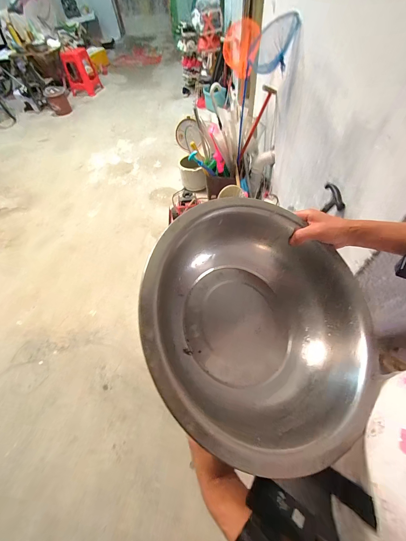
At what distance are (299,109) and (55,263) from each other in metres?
1.712

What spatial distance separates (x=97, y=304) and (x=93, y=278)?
8.48 inches

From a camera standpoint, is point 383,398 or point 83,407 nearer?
point 383,398

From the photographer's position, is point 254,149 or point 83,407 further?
point 254,149

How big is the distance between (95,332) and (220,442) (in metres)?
1.284

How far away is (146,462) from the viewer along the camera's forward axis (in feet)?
3.351

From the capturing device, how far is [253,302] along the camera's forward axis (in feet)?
1.414

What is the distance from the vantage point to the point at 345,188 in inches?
28.35

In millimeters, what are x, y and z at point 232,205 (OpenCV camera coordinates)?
(48, -104, 369)

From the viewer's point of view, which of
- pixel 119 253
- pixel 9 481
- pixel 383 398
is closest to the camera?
pixel 383 398

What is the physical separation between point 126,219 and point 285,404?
1828 millimetres

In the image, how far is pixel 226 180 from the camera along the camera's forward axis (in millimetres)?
1586

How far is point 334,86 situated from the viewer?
27.71 inches

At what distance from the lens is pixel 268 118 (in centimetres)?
149.2

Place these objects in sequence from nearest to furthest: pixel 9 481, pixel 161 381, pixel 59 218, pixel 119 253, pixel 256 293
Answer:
pixel 161 381
pixel 256 293
pixel 9 481
pixel 119 253
pixel 59 218

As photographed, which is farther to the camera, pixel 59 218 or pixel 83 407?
pixel 59 218

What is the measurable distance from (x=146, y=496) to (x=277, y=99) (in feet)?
6.823

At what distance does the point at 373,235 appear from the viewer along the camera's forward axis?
0.372m

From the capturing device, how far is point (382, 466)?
0.234 metres

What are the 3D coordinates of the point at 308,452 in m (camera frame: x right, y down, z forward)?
(0.119, 0.206, 0.260)

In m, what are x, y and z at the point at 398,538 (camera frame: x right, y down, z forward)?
(0.161, 0.221, 0.191)

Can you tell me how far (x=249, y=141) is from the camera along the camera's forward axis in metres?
1.671

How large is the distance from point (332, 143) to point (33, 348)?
5.475 ft
